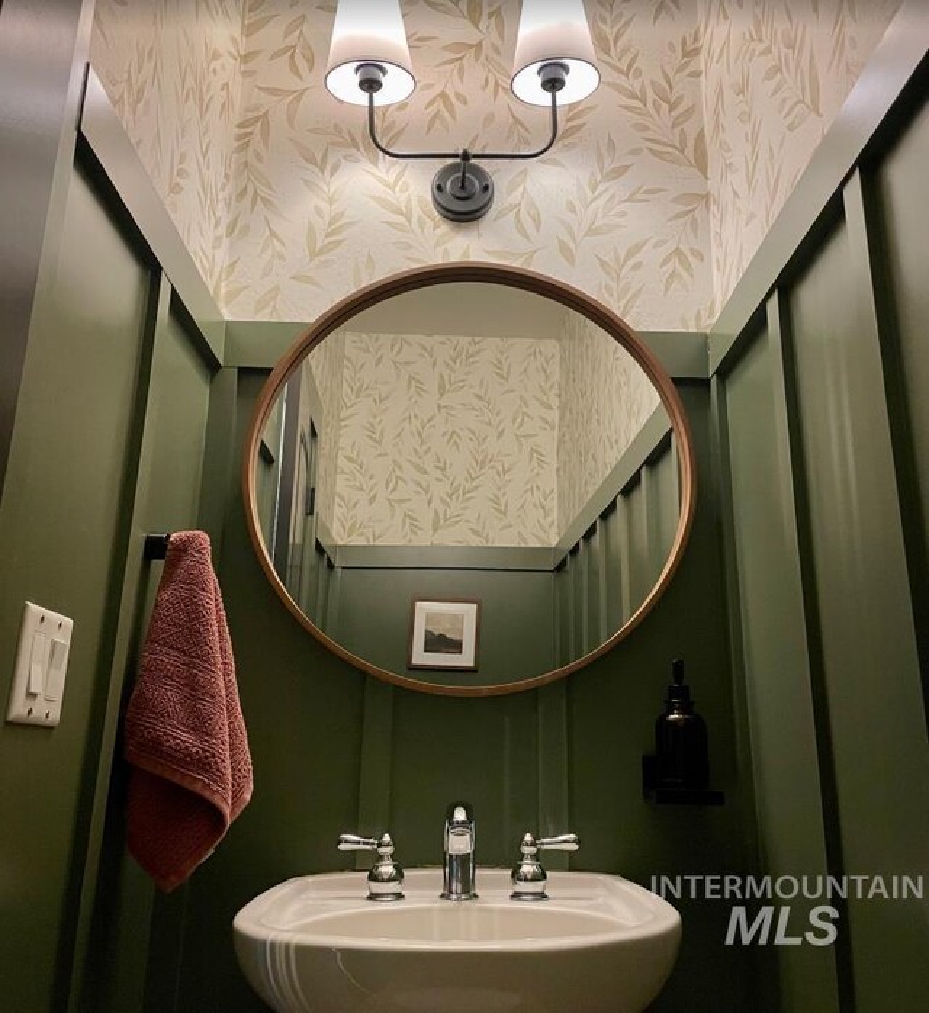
Q1. quick q: the rust colored towel near [186, 723] farther from cam than the round mirror near [471, 481]?
A1. No.

Q2. Which object has the greater depth, the black soap dispenser near [681, 739] or the white light switch plate near [39, 666]?
A2. The black soap dispenser.

Q3. depth from camera for the spot at [29, 578]
A3. 4.5 ft.

Q4. In the actual world, the spot at [29, 578] is how far from the round mirror near [471, 481]?
A4. 2.3 ft.

Q5. how far the white light switch plate near [39, 666] from the rust colored towel near [186, 723]
A5. 0.8 ft.

Q6. If I'm looking through this camera, how far away is the wooden mirror frame near [491, 279]?
A6. 6.5 ft.

Q7. what is distance of the spot at [682, 855] to the camera
A7. 5.9 ft.

Q8. What depth does the camera see the spot at [627, 450] at?
A8. 6.3 ft.

